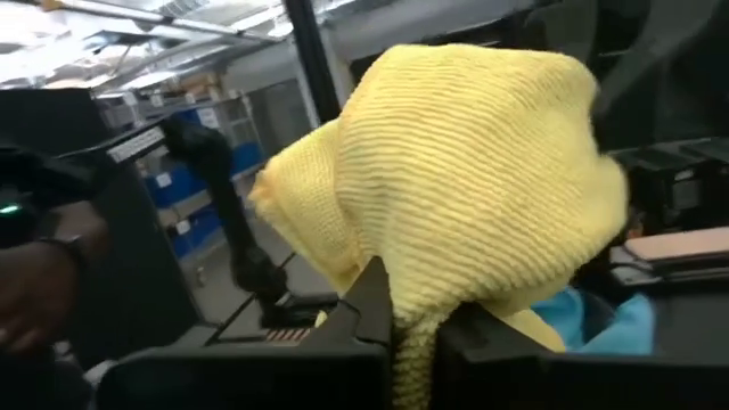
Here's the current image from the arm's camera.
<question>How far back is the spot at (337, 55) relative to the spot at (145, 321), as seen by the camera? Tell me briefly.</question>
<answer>Estimated 8.9 feet.</answer>
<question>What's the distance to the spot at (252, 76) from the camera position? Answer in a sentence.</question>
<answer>I'd say 15.8 feet.</answer>
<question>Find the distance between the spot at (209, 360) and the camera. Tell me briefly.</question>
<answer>0.1 feet.</answer>
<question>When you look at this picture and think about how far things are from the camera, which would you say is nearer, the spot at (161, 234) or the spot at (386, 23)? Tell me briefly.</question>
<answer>Looks like the spot at (161, 234).</answer>
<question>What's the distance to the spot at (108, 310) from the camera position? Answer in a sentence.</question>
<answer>The spot at (108, 310) sits about 6.9 feet away.</answer>
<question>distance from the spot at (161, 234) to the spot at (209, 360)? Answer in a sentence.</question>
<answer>The distance is about 9.6 feet.</answer>
